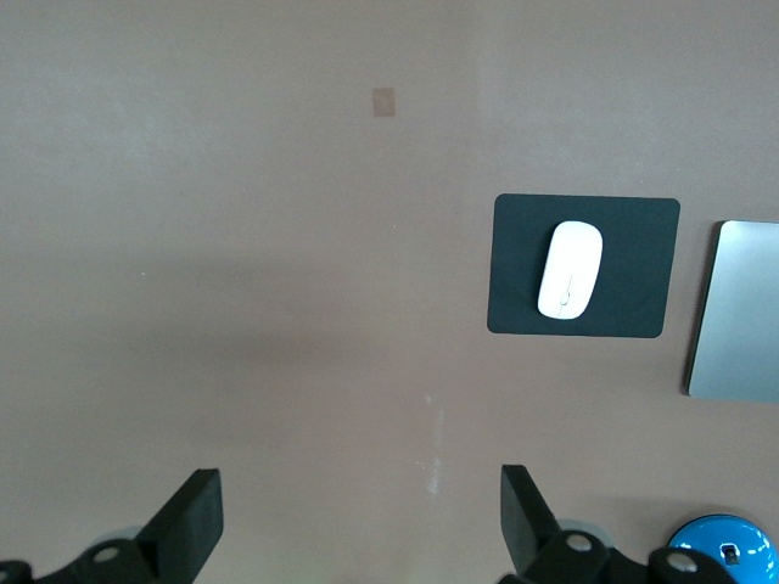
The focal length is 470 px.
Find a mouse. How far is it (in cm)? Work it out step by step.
Position in the image: (572, 268)
Endpoints: (560, 318), (582, 222)
Size in pixels = sqrt((582 - 560)**2 + (318 - 222)**2) = 98 px
Actual size ~ 11.0 cm
Depth = focal length * actual size / size in pixels = 470 * 11.0 / 98 = 52.8 cm
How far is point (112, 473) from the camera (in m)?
0.624
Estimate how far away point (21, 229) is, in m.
0.558
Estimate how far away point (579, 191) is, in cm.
52.5
